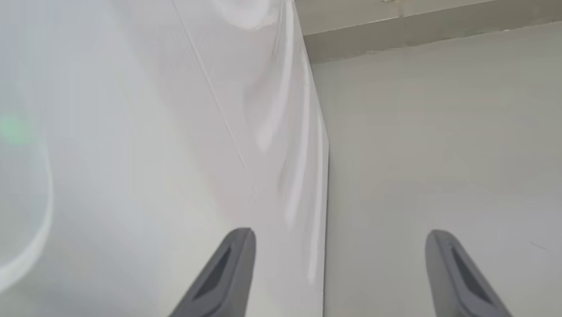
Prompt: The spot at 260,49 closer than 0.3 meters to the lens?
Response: no

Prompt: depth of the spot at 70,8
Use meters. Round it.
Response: approx. 0.19 meters

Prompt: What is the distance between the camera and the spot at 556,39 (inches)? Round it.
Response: approx. 28 inches

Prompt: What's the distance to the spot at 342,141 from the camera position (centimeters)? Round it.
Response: approx. 70 centimeters

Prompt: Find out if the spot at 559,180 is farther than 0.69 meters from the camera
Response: no

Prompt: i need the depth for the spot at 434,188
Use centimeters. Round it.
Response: approx. 56 centimeters

